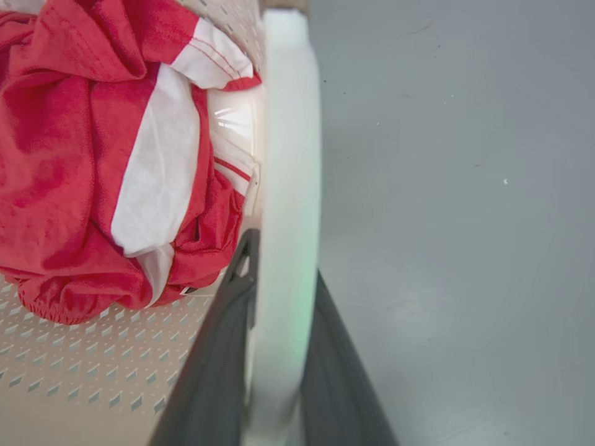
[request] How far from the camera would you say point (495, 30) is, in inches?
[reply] 9.9
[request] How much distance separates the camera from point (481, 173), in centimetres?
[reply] 27.9
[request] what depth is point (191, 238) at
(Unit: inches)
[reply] 7.9
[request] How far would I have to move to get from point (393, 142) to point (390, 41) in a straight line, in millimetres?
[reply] 83
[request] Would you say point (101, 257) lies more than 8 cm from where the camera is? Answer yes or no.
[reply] Yes
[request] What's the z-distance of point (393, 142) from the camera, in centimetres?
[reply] 27.7
